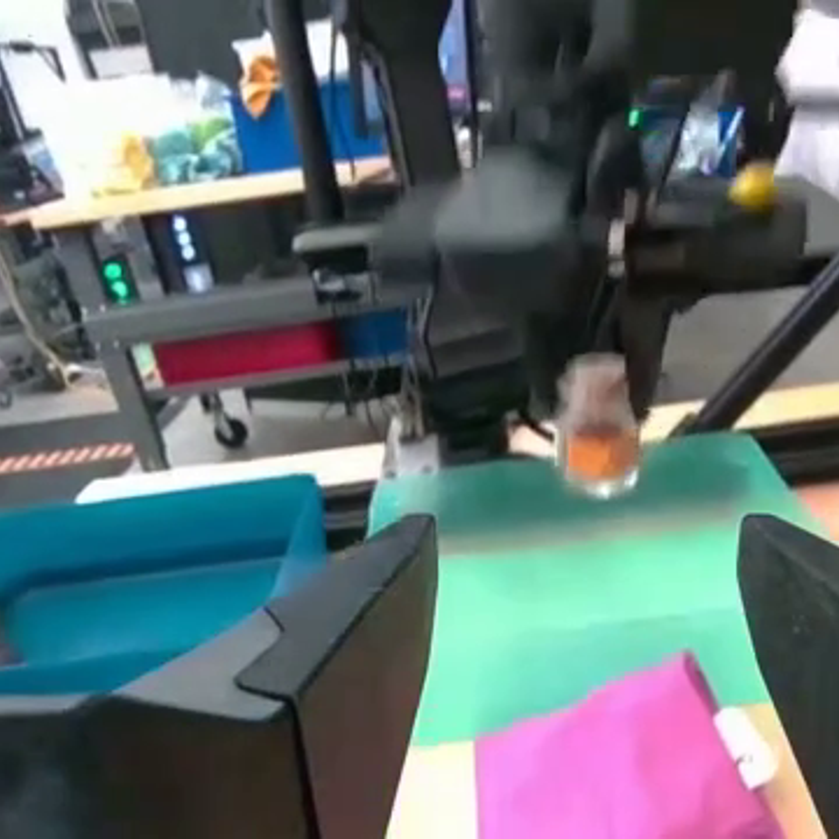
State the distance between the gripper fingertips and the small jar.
The small jar is 0.235 metres away.
